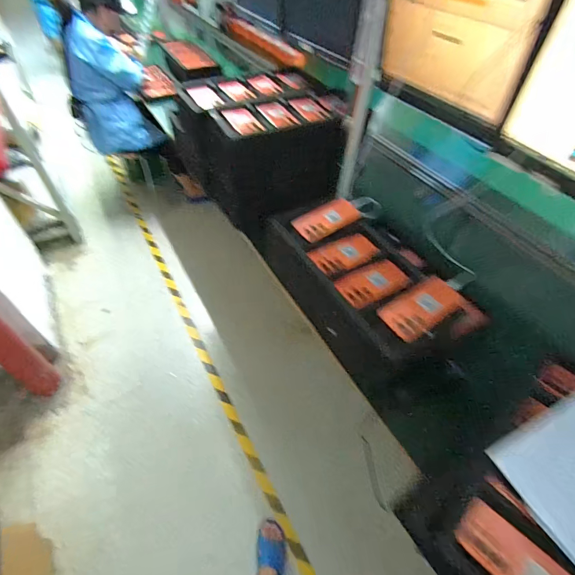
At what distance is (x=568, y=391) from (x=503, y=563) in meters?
0.322

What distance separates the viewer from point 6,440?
49.00 inches

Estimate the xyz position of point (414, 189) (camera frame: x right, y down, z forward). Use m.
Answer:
(0.525, -0.404, 1.412)

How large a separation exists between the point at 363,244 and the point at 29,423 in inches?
55.57

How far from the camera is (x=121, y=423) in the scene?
1.409m

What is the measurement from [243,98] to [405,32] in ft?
1.786

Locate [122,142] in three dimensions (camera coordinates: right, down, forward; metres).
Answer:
(-0.877, -0.767, 1.806)

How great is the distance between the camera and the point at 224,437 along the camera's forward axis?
1371 mm

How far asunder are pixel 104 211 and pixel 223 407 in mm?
1492

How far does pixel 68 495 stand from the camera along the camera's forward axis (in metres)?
1.231

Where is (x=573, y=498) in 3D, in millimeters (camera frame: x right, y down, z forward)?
(432, 319, 515)

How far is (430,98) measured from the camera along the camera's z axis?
755mm

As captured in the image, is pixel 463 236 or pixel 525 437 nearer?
pixel 525 437

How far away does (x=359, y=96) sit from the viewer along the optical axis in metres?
0.933

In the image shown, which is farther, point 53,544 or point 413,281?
point 53,544

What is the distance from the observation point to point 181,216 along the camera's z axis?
1.963 meters

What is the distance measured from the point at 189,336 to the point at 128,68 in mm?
1326

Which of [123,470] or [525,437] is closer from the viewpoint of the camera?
[525,437]

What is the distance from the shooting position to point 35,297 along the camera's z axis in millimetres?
1685

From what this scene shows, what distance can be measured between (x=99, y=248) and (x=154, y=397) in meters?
1.010

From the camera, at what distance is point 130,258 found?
1969mm

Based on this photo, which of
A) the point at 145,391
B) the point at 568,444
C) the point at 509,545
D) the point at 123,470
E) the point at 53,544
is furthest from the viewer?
the point at 145,391

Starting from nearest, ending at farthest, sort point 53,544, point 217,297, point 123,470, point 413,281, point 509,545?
point 509,545, point 413,281, point 53,544, point 123,470, point 217,297
